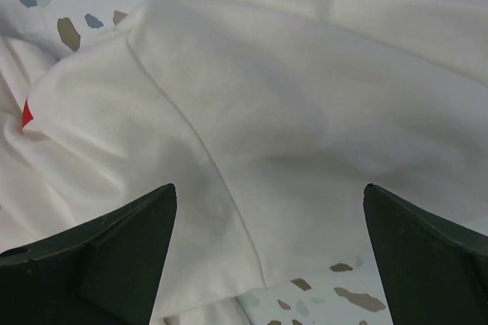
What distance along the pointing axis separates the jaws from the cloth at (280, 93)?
48 millimetres
